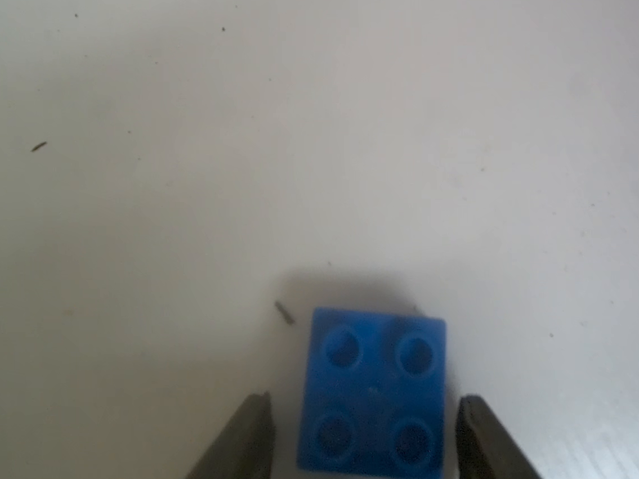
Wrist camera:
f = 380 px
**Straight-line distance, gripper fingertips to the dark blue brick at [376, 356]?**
About 20 millimeters

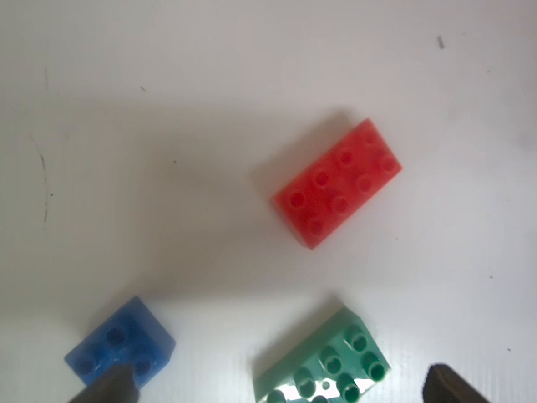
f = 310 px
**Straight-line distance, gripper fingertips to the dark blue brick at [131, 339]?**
About 75 millimeters

